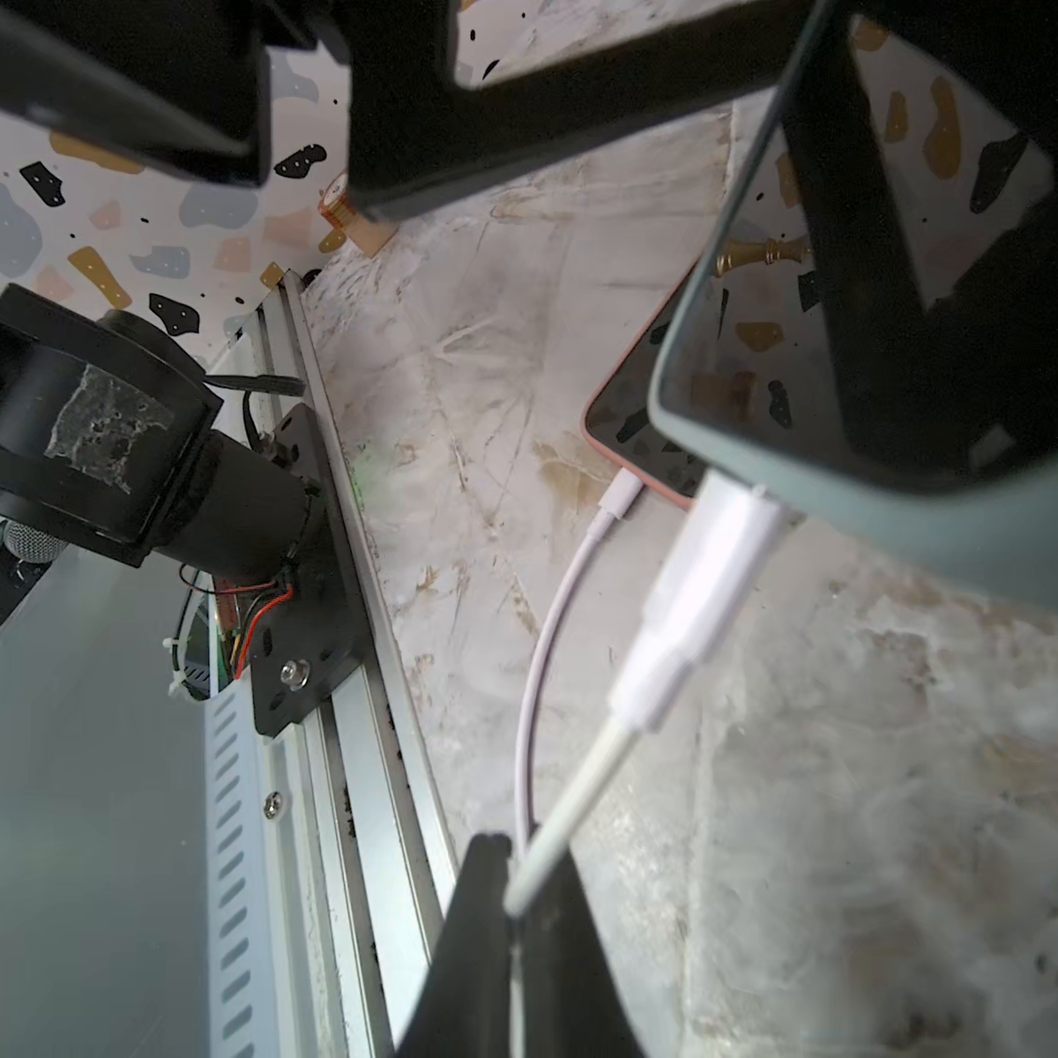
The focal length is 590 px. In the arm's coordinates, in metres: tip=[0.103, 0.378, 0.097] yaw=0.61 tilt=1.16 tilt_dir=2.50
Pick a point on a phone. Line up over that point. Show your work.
Phone: pixel (617, 428)
Spot straight below the gripper: (709, 898)
Error right in the picture ≈ -0.005 m
Error up in the picture ≈ 0.140 m
Picture right, in the arm's axes = (cos(yaw), sin(yaw)) = (cos(0.61), sin(0.61)) = (0.820, 0.573)
Picture up, in the arm's axes = (-sin(yaw), cos(yaw)) = (-0.573, 0.820)
Move = error right * picture right + error up * picture up = -0.005 * (0.820, 0.573) + 0.140 * (-0.573, 0.820) = (-0.084, 0.112) m
Goal = tip + move = (0.103, 0.378) + (-0.084, 0.112) = (0.019, 0.490) m
Length of the move = sqrt((-0.084)^2 + 0.112^2) = 0.140 m
Lined up already (within 0.02 m)? 0.140 >= 0.02, so no
